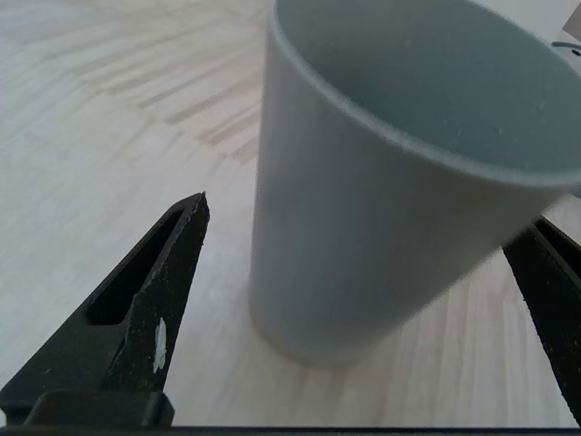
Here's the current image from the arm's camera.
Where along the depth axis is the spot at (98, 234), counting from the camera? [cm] 18.4 cm
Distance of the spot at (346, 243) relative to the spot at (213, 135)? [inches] 6.7 in
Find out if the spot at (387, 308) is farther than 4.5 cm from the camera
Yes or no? yes
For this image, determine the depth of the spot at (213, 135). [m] 0.241 m
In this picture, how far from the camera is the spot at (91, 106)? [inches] 9.4 in
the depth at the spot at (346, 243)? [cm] 9.1 cm
